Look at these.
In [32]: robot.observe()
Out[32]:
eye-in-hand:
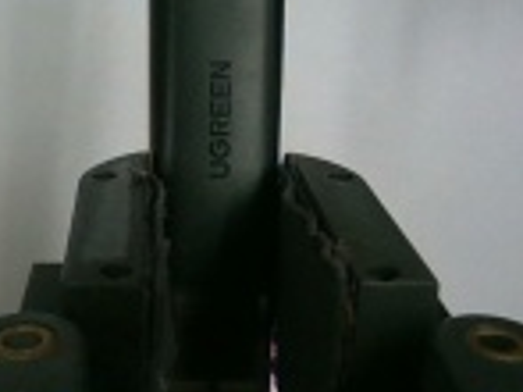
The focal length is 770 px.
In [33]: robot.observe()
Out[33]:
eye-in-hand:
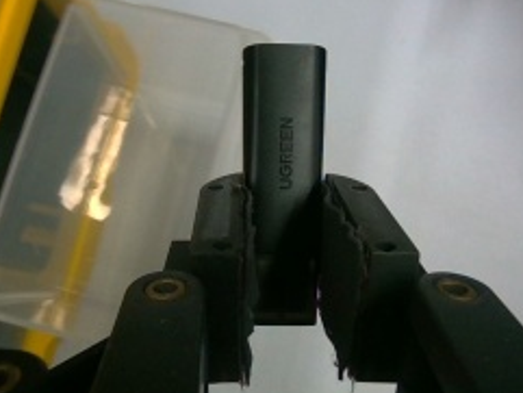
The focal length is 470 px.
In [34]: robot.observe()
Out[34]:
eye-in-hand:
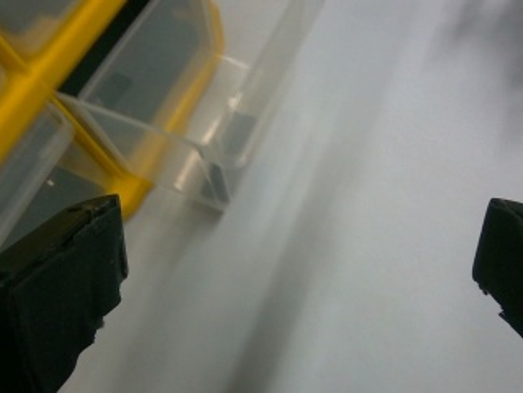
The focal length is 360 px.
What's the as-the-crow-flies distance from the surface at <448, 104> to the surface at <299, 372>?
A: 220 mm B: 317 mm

A: 220 mm

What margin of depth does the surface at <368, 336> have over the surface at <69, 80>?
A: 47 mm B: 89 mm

A: 47 mm

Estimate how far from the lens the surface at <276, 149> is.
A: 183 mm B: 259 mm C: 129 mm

B: 259 mm

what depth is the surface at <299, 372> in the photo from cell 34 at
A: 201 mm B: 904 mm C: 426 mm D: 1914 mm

A: 201 mm

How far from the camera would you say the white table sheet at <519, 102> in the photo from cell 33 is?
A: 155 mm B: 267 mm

B: 267 mm

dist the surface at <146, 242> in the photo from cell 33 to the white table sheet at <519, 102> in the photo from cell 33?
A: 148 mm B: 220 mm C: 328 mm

B: 220 mm

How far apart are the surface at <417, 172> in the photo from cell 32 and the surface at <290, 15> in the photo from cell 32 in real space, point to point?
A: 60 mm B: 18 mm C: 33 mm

A: 60 mm

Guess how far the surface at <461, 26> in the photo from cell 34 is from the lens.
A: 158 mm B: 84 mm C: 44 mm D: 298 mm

D: 298 mm

